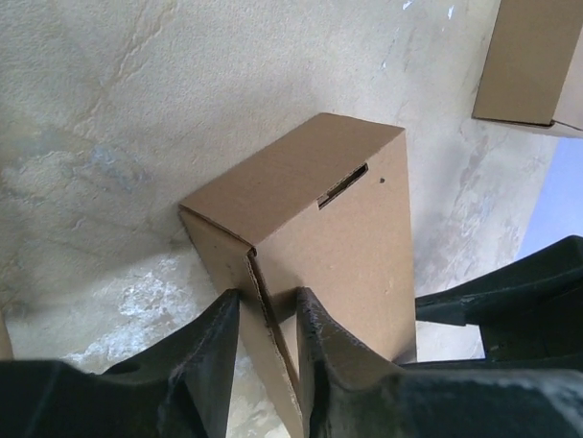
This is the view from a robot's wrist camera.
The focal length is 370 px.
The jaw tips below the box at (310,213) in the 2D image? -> Yes.
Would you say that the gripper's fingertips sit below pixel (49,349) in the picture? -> No.
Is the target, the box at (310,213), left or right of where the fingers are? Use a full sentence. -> Aligning the TCP with the box at (310,213) requires a shift to the right.
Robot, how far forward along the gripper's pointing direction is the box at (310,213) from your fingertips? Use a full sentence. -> Measured along the approach axis, the fingertips are short of the box at (310,213) by 16 millimetres.
